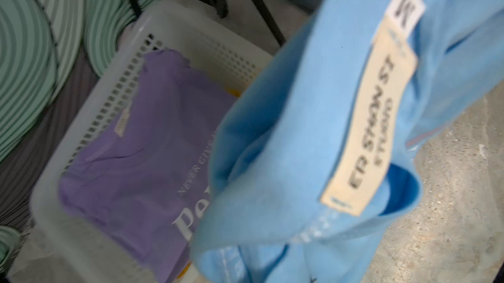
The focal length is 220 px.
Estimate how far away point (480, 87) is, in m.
0.099
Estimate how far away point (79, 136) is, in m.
0.315
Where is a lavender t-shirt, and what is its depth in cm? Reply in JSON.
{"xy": [134, 184], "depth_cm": 32.2}
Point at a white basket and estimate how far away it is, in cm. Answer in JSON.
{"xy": [171, 26], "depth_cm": 33.6}
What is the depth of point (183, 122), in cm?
32.6
